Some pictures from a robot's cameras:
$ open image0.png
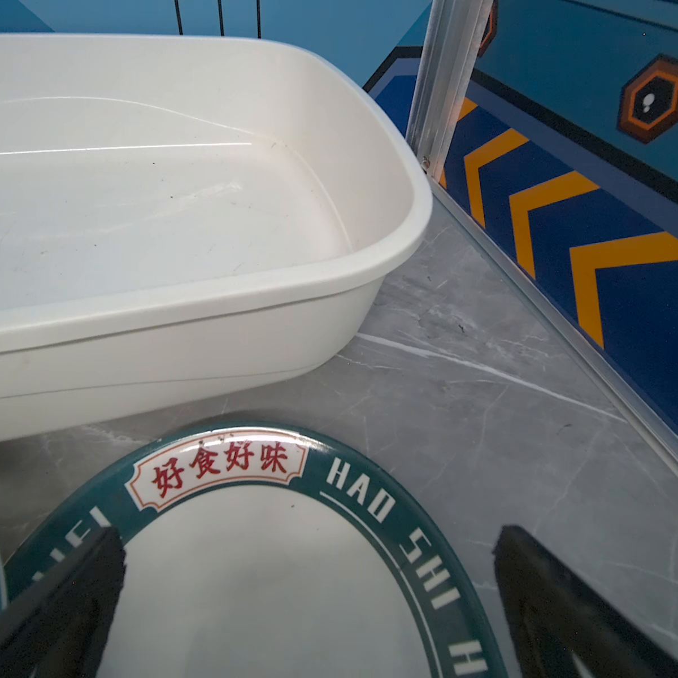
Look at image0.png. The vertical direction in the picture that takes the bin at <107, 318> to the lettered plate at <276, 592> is down.
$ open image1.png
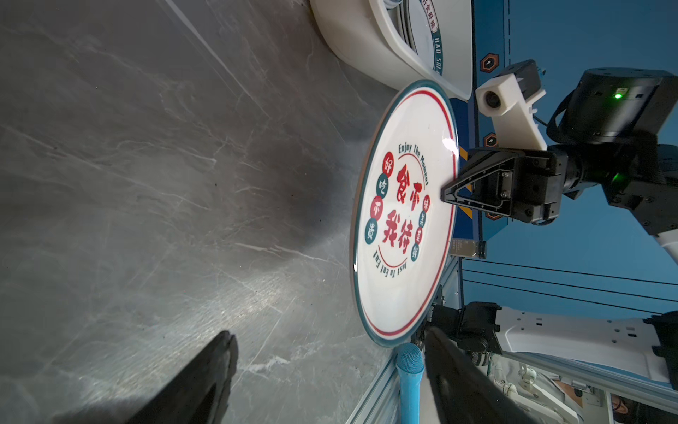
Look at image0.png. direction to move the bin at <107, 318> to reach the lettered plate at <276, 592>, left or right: right
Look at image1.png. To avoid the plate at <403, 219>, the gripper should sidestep left.
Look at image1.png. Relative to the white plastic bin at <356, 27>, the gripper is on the left.
